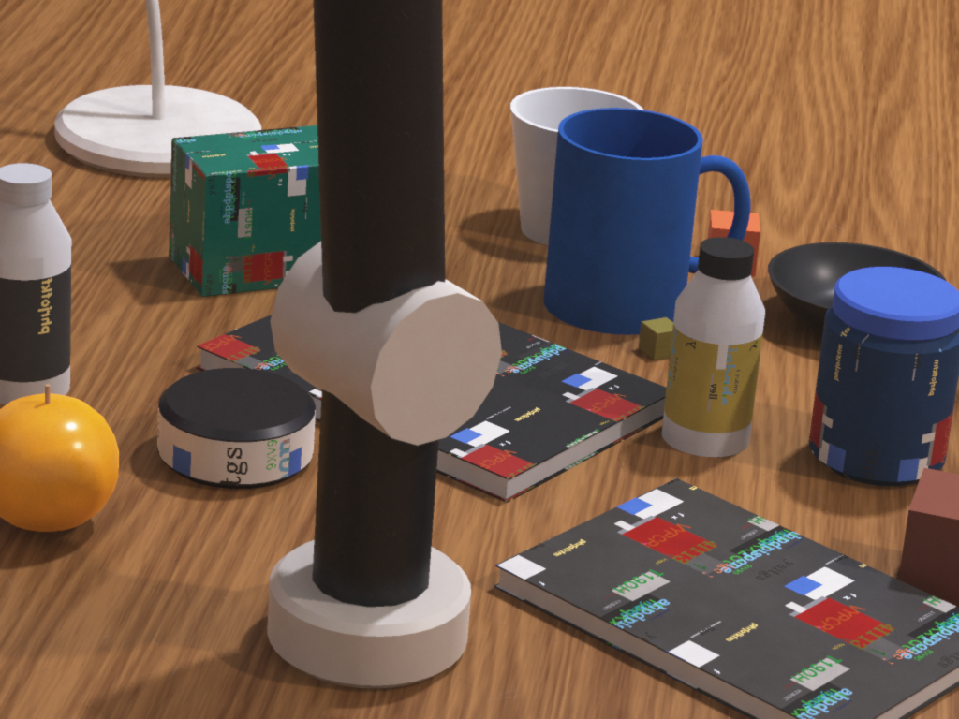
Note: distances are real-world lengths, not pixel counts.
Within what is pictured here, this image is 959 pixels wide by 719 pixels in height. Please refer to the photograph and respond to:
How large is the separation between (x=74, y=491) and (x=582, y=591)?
261 mm

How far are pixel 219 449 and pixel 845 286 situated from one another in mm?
354

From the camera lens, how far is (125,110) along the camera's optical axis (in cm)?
200.7

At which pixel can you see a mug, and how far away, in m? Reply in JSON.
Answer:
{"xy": [627, 216], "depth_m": 1.735}

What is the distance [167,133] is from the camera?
1.972m

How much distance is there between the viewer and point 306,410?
156.6cm

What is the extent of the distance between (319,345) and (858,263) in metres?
0.603

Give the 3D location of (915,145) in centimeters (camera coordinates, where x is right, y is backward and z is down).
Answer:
(31.6, -210.4, -15.5)

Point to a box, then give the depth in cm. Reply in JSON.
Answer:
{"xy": [243, 207], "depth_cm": 176.1}

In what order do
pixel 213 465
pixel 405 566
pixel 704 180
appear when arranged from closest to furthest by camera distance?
pixel 405 566 → pixel 213 465 → pixel 704 180

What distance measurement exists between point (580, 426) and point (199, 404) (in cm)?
21.4

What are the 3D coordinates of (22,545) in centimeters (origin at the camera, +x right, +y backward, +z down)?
(-23.3, -148.2, 9.5)

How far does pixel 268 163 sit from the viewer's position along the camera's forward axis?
69.50 inches

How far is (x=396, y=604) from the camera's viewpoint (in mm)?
1383

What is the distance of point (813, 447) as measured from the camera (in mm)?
1625

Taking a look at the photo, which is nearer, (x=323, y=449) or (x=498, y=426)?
(x=323, y=449)

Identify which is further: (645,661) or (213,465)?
(213,465)

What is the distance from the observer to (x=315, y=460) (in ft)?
5.216

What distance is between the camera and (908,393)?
1579 millimetres
